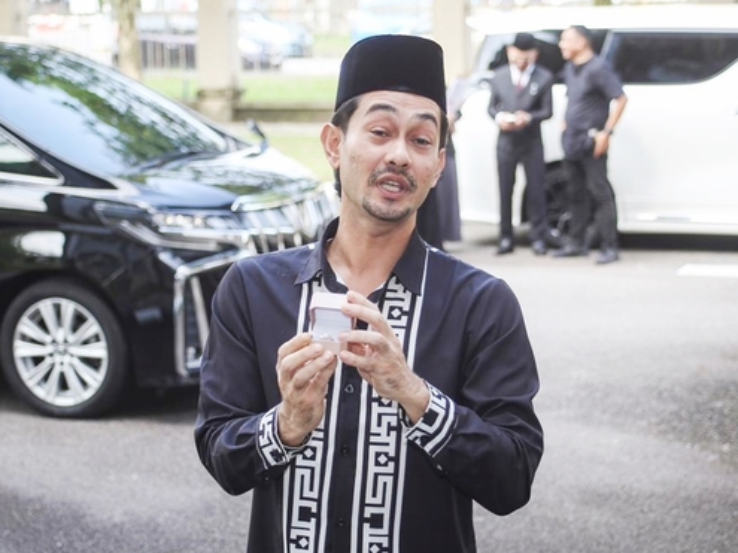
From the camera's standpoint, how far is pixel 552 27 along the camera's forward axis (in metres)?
13.9

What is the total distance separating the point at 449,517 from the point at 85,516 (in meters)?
3.86

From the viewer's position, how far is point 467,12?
73.7 feet

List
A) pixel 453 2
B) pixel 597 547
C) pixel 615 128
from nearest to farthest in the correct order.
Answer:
pixel 597 547
pixel 615 128
pixel 453 2

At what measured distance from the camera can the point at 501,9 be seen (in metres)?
22.8

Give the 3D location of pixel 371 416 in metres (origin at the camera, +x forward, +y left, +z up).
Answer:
(2.78, -0.01, -0.24)

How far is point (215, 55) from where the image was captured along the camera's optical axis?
960 inches

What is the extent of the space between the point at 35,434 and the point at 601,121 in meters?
6.52

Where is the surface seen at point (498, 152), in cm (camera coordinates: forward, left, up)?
(1345, -108, 103)

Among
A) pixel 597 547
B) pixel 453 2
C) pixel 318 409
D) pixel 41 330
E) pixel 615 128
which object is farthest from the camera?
pixel 453 2

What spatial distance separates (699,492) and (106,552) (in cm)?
248

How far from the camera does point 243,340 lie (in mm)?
2853

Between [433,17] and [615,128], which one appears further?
[433,17]

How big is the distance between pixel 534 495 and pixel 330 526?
13.2 feet

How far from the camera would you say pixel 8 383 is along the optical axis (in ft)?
28.7

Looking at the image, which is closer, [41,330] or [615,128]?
[41,330]

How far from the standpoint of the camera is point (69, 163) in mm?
7961

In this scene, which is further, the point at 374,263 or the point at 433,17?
the point at 433,17

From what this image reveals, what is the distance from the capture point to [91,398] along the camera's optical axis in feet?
26.0

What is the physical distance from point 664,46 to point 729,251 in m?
1.85

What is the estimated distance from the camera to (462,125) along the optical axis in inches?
557

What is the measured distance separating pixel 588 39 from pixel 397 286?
411 inches

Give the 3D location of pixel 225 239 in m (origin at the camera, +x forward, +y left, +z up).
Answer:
(7.79, 0.69, 0.18)
